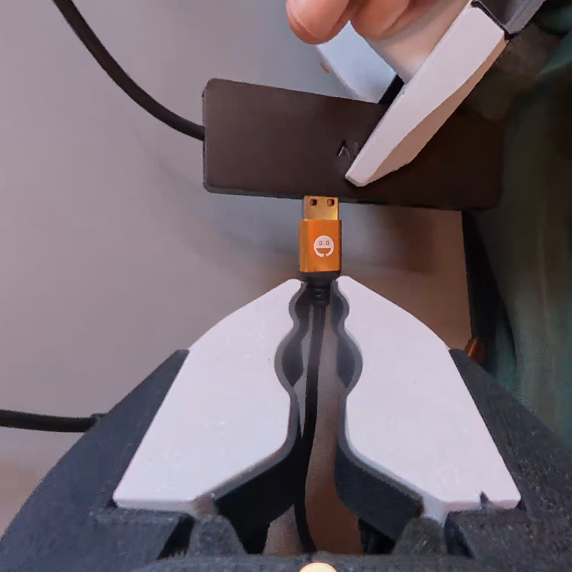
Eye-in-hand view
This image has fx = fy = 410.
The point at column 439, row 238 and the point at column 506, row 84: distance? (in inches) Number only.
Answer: 4.6
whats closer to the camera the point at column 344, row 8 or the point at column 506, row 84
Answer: point at column 344, row 8
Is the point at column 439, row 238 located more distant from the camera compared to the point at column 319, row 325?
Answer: yep
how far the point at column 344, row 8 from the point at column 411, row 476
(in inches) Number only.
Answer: 4.6
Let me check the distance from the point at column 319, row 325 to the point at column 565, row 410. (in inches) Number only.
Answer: 6.6
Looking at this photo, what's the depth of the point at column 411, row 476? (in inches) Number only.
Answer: 2.5
